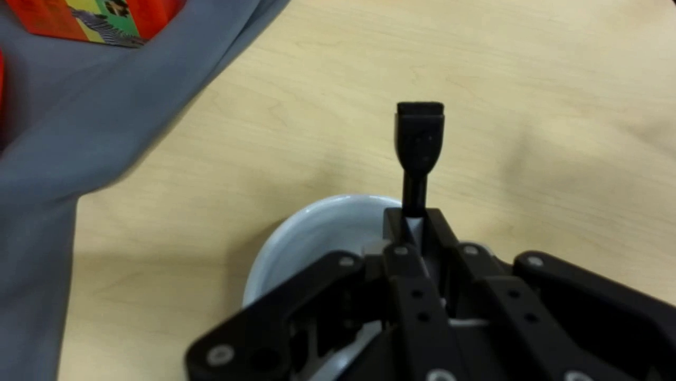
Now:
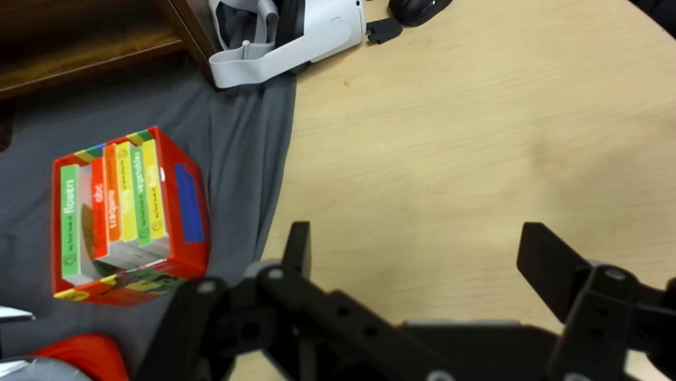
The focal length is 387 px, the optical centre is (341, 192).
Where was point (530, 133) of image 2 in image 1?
[564, 75]
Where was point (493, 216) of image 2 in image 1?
[506, 130]
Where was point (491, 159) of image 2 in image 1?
[521, 79]
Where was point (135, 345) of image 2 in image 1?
[26, 82]
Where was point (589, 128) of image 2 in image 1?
[619, 96]
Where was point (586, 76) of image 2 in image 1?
[629, 53]
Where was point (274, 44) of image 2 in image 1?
out of view
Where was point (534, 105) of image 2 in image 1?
[575, 54]
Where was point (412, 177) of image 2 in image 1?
[436, 59]
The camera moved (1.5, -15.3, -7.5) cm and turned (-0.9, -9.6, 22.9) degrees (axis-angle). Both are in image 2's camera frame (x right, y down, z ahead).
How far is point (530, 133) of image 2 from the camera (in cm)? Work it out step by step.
Match in image 1: (564, 75)
Lens distortion: small
With the camera's turn undone = (564, 75) rotated by (0.9, 9.6, -22.9) degrees = (585, -45)
Shift in y = -45 - 133 = -178 px
Pixels from centre = -45 - 192 = -237 px
Depth = (focal length * move down - pixels from centre * move ahead) / shift = (387 * (-15.3) - (-237) * (-7.5)) / (-178) = (-5921.1 - 1777.5) / (-178) = -7698.6 / (-178) = 43.3 cm
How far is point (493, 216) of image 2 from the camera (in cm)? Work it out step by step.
Match in image 1: (506, 130)
Lens distortion: small
With the camera's turn undone = (506, 130) rotated by (0.9, 9.6, -22.9) degrees = (545, 40)
Shift in y = 40 - 216 = -176 px
Pixels from centre = 40 - 192 = -152 px
Depth = (focal length * move down - pixels from centre * move ahead) / shift = (387 * (-15.3) - (-152) * (-7.5)) / (-176) = (-5921.1 - 1140) / (-176) = -7061.1 / (-176) = 40.1 cm
